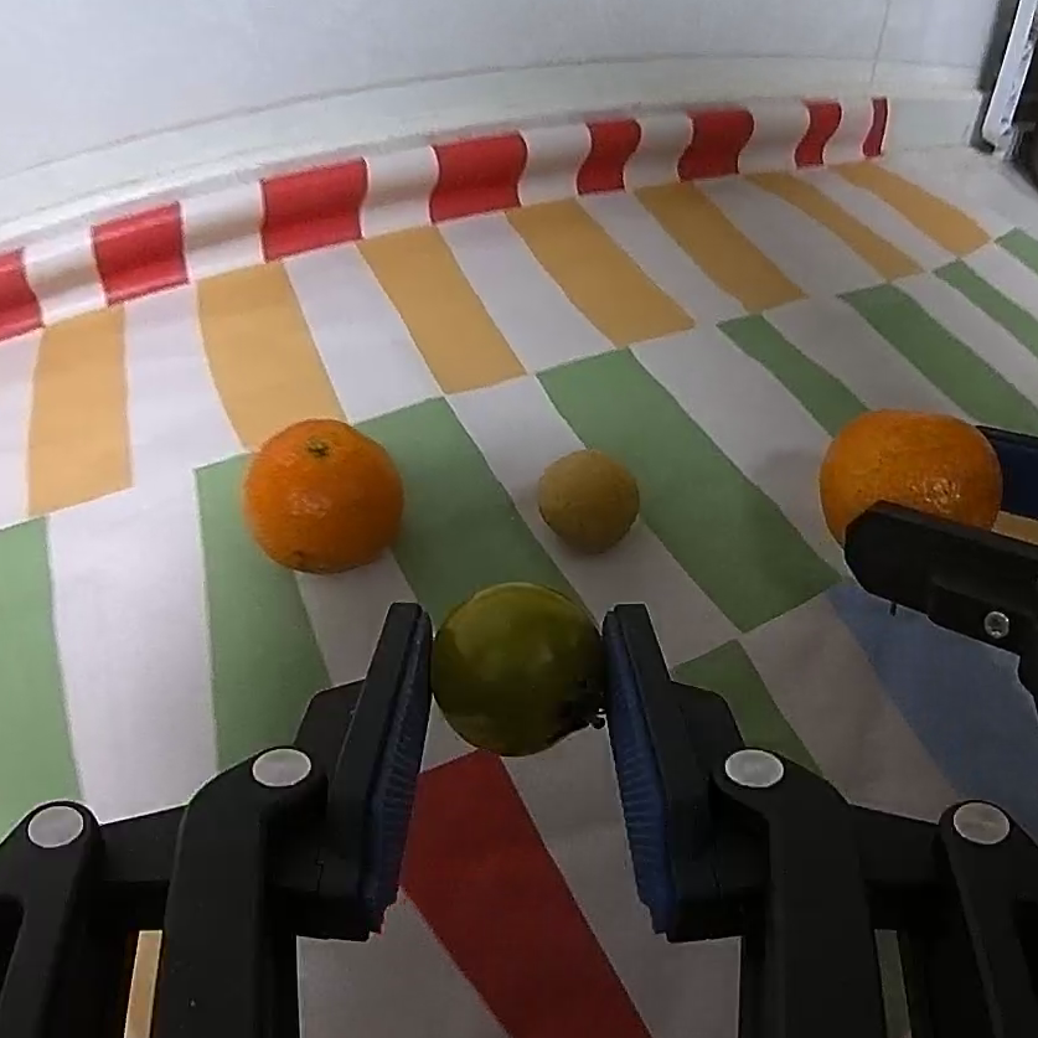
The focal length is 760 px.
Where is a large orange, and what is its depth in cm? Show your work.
Location: (321, 487)
Edge pixels: (243, 496), (402, 496)
Apparent span = 402 - 243 = 159 px
True span ≈ 4.1 cm
Distance from the camera = focal length · true span / apparent span = 760 · 4.1 / 159 = 19.6 cm
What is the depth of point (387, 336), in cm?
27.4
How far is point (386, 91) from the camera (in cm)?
30.5
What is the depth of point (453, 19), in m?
0.295
